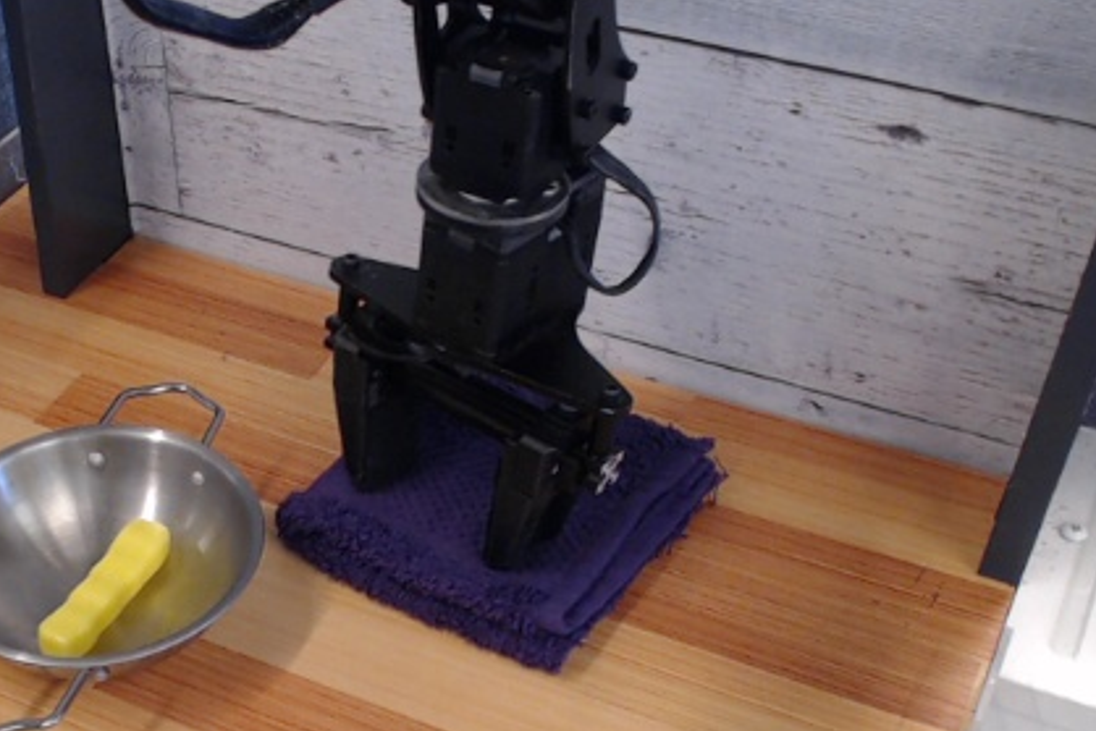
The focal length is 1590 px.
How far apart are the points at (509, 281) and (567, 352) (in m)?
0.03
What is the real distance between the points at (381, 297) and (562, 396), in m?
0.07
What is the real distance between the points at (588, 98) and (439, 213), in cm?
4.6
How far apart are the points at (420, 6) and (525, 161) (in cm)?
4.5
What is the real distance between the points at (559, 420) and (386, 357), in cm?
6.1
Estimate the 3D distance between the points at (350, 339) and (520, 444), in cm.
6.5
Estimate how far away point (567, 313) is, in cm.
45.2
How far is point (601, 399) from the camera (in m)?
0.42
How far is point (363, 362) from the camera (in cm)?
46.3
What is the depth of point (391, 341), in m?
0.47
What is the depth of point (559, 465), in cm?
43.8
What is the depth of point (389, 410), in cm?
48.3
